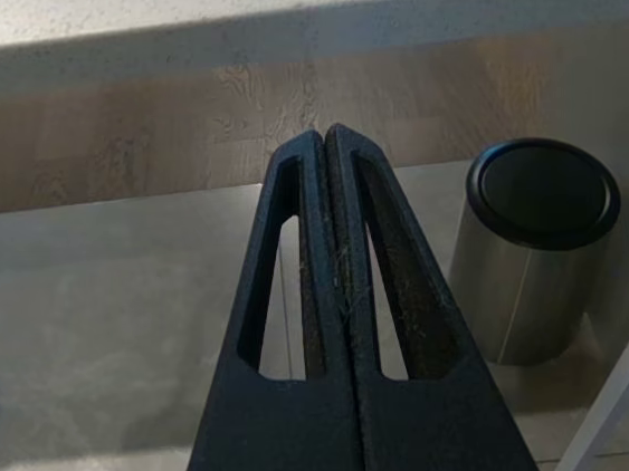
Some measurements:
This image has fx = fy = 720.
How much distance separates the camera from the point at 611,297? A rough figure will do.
approx. 111 centimetres

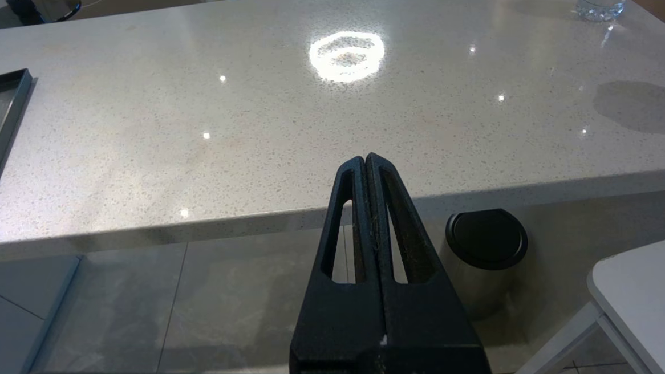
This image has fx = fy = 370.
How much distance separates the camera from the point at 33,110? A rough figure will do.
approx. 57 centimetres

